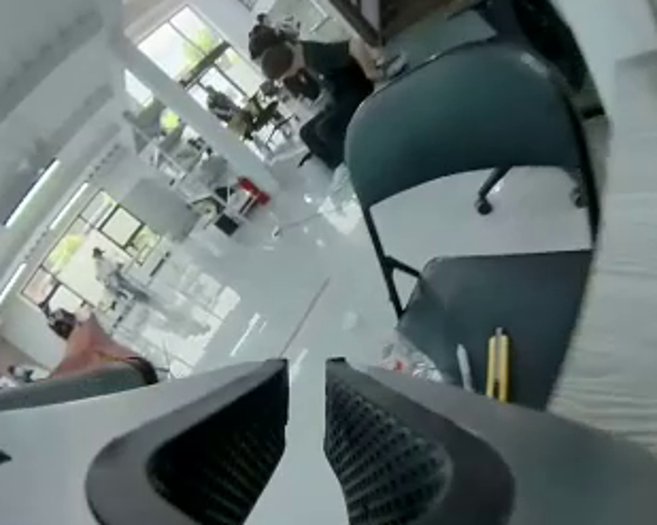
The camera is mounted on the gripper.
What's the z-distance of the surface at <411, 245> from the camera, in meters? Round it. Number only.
1.5
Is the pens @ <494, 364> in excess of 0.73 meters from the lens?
no
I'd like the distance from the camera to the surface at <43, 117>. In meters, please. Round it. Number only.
2.5
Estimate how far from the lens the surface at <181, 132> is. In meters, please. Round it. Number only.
3.3
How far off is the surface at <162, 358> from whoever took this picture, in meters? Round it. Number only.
2.9
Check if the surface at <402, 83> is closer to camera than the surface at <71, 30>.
yes
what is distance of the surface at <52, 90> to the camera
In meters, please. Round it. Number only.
2.3
